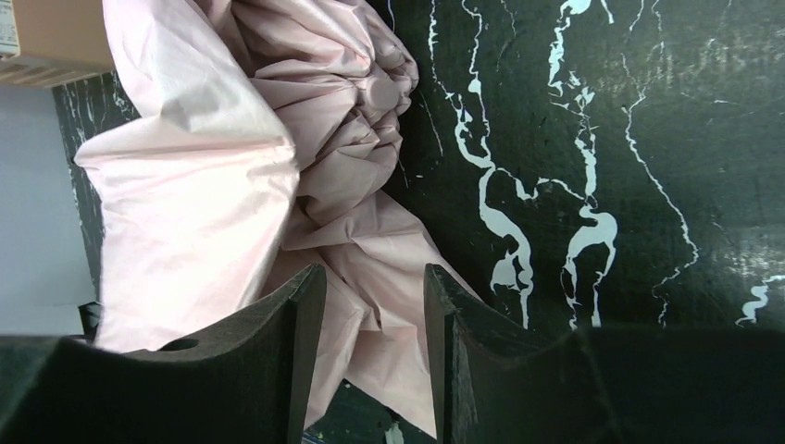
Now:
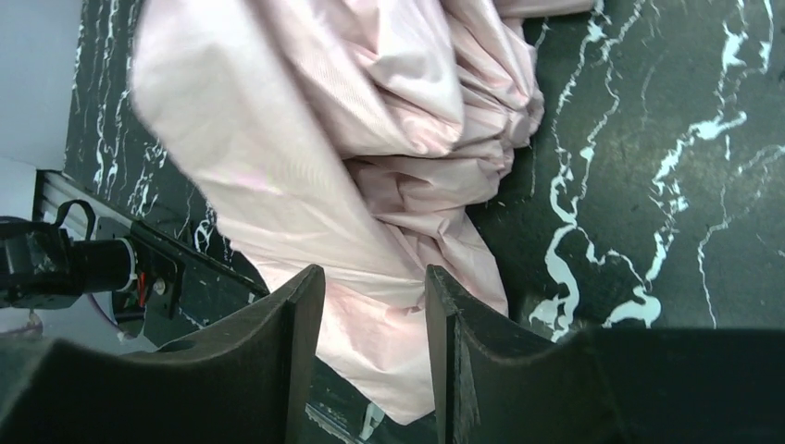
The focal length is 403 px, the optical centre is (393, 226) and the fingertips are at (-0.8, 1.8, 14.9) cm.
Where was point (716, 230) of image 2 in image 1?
[635, 107]
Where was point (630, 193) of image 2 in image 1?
[533, 108]
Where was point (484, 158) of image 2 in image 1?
[351, 143]
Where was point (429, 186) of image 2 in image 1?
[316, 198]
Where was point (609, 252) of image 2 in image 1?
[538, 181]
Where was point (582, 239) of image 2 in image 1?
[507, 178]
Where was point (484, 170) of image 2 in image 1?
[356, 155]
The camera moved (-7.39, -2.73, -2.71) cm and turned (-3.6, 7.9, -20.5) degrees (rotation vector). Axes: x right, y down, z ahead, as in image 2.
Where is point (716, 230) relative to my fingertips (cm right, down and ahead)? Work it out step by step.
Same point in image 1: (635, 107)
Lens distortion: small
With the camera's turn undone = (635, 107) rotated by (3.6, -7.9, 20.5) degrees = (596, 167)
Disparity in x = 596 − 716 = -120 px
Pixels from centre = 596 − 393 = 203 px
Depth = (focal length × move right − pixels from centre × move ahead) ÷ disparity = (403 × (-7.39) − 203 × (-2.71)) ÷ (-120) = (-2978.17 − (-550.13)) ÷ (-120) = -2428.04 ÷ (-120) = 20.2 cm
Right of the camera ≈ 16.4 cm
Down from the camera ≈ 0.2 cm
Offset = (right, down, depth) − fingertips = (16.4, 0.2, 20.2) − (-0.8, 1.8, 14.9) = (17.2, -1.6, 5.3) cm
Would the fingertips close on that exact spot? no
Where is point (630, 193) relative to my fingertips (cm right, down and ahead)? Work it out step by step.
Same point in image 1: (533, 108)
Lens distortion: small
With the camera's turn undone = (533, 108) rotated by (3.6, -7.9, 20.5) degrees = (511, 132)
Disparity in x = 511 − 630 = -119 px
Pixels from centre = 511 − 393 = 118 px
Depth = (focal length × move right − pixels from centre × move ahead) ÷ disparity = (403 × (-7.39) − 118 × (-2.71)) ÷ (-119) = (-2978.17 − (-319.78)) ÷ (-119) = -2658.39 ÷ (-119) = 22.3 cm
Right of the camera ≈ 13.3 cm
Down from the camera ≈ -1.8 cm
Offset = (right, down, depth) − fingertips = (13.3, -1.8, 22.3) − (-0.8, 1.8, 14.9) = (14.1, -3.6, 7.4) cm
Would the fingertips close on that exact spot? no
